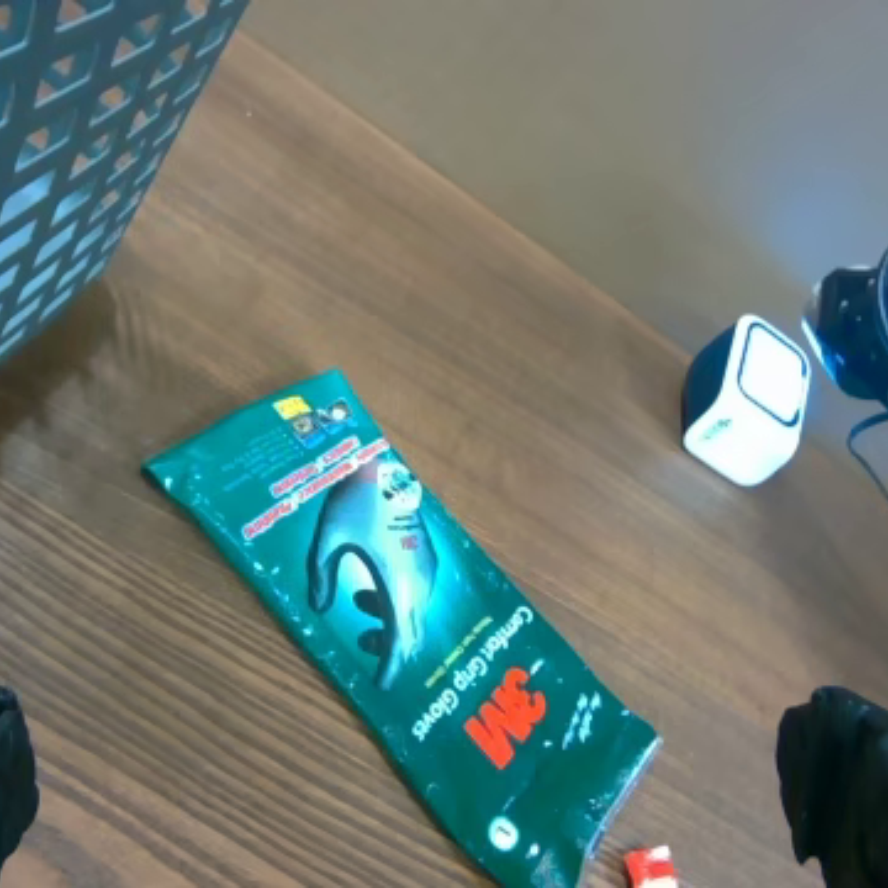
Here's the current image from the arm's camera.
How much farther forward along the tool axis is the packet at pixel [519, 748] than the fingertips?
~23.1 centimeters
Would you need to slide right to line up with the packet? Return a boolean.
True
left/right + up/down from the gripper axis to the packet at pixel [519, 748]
5.1 centimeters to the right and 25.0 centimeters down
